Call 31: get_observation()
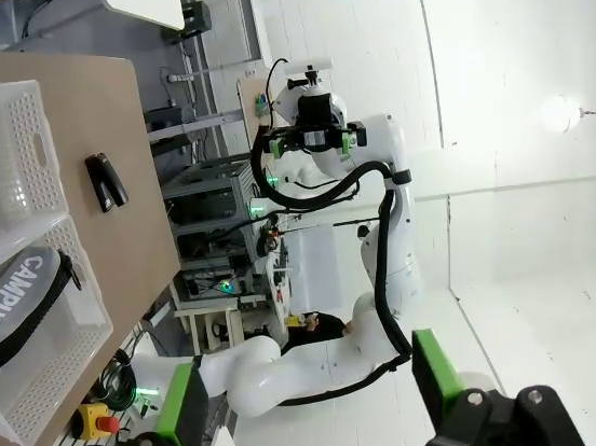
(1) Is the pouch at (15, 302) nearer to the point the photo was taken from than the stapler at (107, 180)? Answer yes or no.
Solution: Yes.
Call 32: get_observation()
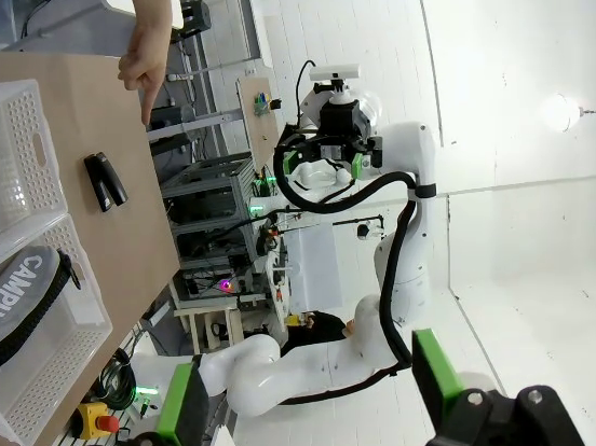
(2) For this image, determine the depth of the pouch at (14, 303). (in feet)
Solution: Maybe 1.3 ft.
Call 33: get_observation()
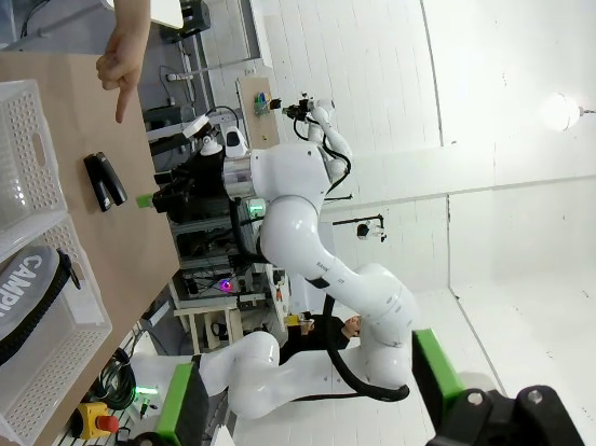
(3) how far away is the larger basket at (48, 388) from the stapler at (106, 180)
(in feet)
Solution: It's about 1.4 ft.
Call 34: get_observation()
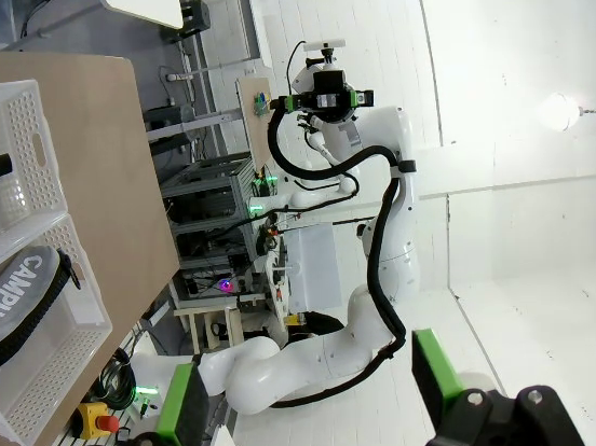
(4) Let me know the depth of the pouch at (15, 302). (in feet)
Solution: About 1.3 ft.
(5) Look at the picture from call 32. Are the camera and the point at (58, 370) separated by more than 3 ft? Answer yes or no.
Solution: No.
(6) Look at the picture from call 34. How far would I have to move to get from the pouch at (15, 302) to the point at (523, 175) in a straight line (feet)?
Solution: About 14.8 ft apart.
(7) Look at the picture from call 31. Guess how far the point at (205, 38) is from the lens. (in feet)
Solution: It's 12.0 ft away.
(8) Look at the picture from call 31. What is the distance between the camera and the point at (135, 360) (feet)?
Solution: Approximately 3.0 ft.
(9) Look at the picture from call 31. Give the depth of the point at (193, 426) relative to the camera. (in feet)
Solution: That's 0.4 ft.
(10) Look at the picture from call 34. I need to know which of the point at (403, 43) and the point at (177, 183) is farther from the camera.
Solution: My answer is the point at (403, 43).
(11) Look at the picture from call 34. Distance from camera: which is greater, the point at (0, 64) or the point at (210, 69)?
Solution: The point at (210, 69).
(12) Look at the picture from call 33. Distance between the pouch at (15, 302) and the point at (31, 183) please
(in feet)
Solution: Just about 0.6 ft.
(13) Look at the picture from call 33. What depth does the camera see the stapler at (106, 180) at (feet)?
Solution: Close to 2.3 ft.
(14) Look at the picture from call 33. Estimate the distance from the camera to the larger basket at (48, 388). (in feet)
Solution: Roughly 1.5 ft.
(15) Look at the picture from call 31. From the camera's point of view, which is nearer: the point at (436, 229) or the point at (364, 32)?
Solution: The point at (364, 32) is closer.
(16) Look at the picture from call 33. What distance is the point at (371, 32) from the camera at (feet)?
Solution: Roughly 11.4 ft from the viewpoint.
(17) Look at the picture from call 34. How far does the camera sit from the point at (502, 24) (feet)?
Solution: Around 10.8 ft.
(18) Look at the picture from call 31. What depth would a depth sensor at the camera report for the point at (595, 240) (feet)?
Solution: The point at (595, 240) sits about 13.0 ft away.
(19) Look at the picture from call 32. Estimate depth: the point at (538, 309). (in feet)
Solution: 11.8 ft, roughly.
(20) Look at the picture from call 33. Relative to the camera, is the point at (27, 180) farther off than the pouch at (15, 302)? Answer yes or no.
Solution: Yes.
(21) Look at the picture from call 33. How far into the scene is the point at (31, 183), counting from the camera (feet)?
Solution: I'd estimate 1.7 ft.
